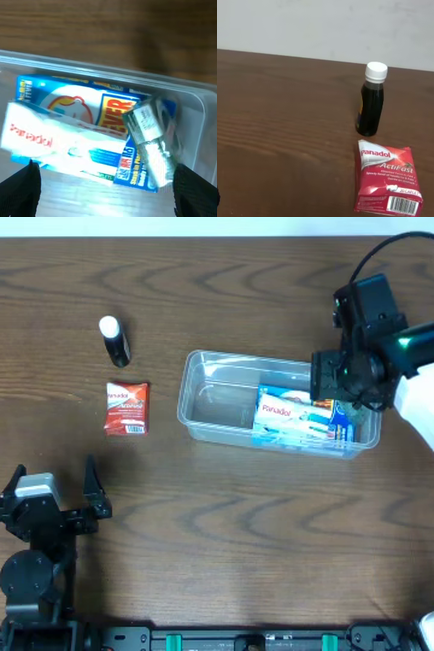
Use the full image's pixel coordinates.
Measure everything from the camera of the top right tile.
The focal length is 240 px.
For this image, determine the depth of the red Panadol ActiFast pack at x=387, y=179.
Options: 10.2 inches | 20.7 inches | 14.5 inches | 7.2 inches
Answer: 10.2 inches
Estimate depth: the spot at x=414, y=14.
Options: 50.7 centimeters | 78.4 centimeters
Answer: 50.7 centimeters
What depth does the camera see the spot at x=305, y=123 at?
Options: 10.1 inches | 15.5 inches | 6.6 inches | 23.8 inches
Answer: 15.5 inches
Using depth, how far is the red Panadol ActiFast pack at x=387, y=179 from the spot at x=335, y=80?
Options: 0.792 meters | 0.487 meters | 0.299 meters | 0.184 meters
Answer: 0.299 meters
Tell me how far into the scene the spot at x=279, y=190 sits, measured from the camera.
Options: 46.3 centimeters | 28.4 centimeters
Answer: 28.4 centimeters
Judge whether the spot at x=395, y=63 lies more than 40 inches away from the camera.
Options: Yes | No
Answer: No
